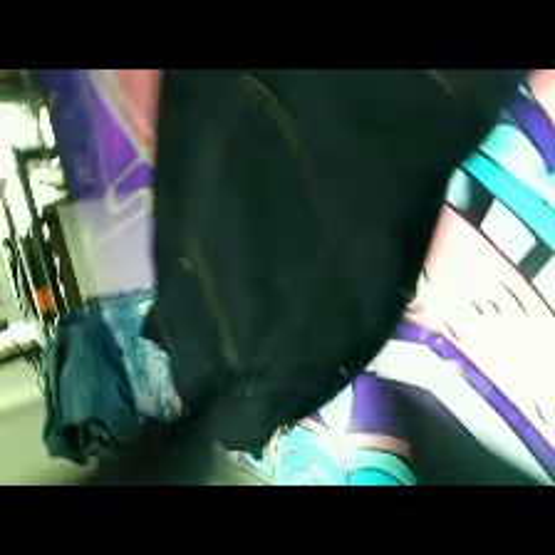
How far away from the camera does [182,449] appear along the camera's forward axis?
0.371 ft

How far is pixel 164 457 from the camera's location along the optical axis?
10.9 centimetres

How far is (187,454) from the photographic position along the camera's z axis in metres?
0.110

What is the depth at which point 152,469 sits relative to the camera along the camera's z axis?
10.4 centimetres

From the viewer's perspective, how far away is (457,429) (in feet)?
0.903
